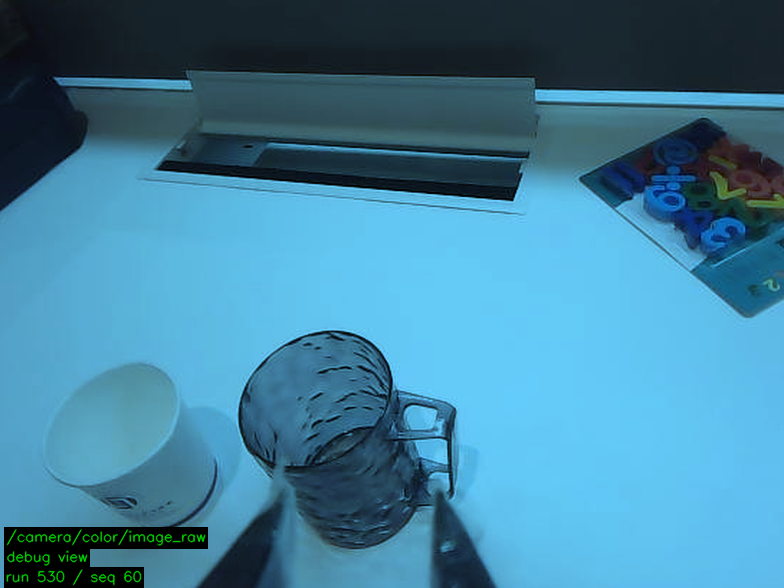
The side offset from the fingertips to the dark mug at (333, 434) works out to 5 centimetres to the left.
